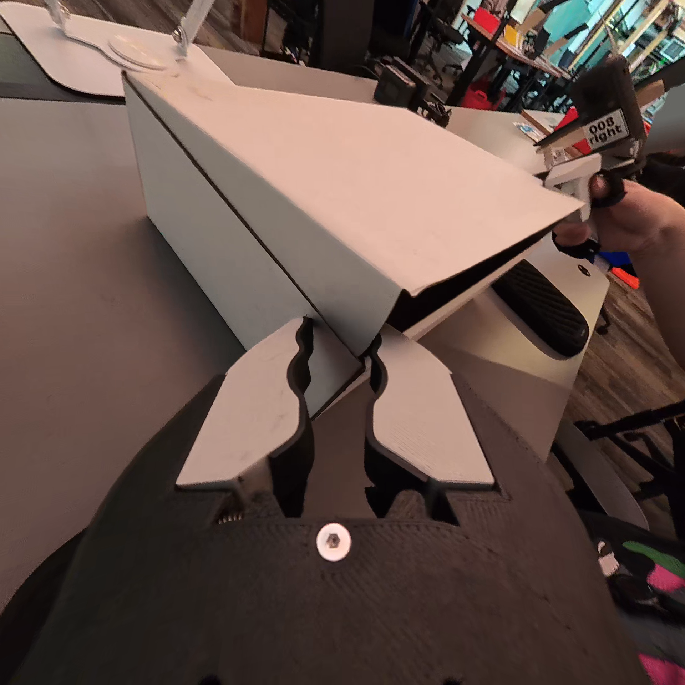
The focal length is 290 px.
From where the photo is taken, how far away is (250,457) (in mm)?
68

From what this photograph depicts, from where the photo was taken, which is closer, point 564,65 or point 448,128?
point 448,128

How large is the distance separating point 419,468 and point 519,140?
1.579 m

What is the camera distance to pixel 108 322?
198mm

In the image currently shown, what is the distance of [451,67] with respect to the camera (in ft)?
13.310

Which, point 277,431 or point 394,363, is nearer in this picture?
point 277,431

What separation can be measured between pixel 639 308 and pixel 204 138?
3.879 metres

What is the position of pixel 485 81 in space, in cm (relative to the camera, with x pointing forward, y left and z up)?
(366.4, -182.6, 332.3)

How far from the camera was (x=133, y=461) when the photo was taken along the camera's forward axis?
2.65 inches

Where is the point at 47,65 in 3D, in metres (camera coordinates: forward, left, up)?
(0.295, 0.302, 0.284)

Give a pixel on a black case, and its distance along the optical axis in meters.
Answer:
(544, 315), 0.412 meters

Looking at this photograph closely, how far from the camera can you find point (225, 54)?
18.81 inches

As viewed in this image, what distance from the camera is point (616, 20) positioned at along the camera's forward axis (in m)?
4.151

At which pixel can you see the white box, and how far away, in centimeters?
[229,237], 16.7 centimeters

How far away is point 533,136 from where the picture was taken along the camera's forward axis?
4.416 ft

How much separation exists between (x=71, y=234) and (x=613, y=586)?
54.7 cm

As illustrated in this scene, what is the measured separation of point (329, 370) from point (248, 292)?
75 millimetres

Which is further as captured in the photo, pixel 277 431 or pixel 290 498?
pixel 290 498

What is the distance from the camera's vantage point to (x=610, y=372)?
6.209ft

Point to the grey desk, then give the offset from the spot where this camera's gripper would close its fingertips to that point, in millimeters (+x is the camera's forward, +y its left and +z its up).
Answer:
(74,296), offset (53, 183, 22)
